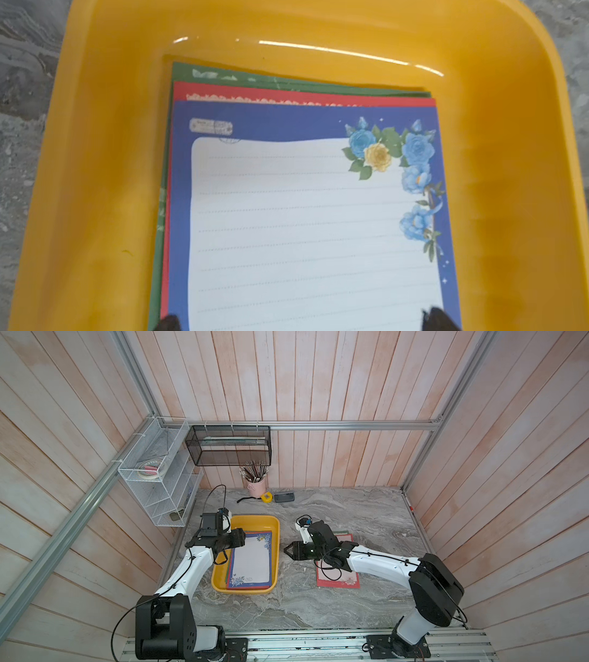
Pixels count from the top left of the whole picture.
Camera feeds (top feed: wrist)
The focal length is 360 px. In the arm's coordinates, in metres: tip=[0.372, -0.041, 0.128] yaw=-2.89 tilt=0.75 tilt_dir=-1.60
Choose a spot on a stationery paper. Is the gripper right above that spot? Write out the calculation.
Stationery paper: at (310, 237)
Where the gripper would land: (254, 269)
Error right in the image ≈ 0.032 m
Error up in the image ≈ 0.015 m
Image right, in the arm's axes = (cos(yaw), sin(yaw)) = (cos(-2.89), sin(-2.89)) = (-0.969, -0.249)
Image up, in the arm's axes = (-sin(yaw), cos(yaw)) = (0.249, -0.969)
Move = error right · image right + error up · image up = 0.032 · (-0.969, -0.249) + 0.015 · (0.249, -0.969) = (-0.027, -0.023) m
New position = tip + move = (0.372, -0.041) + (-0.027, -0.023) = (0.345, -0.064) m
Length of the move = √((-0.027)² + (-0.023)²) = 0.035 m
Lined up (within 0.02 m)? 0.035 ≥ 0.02, so no
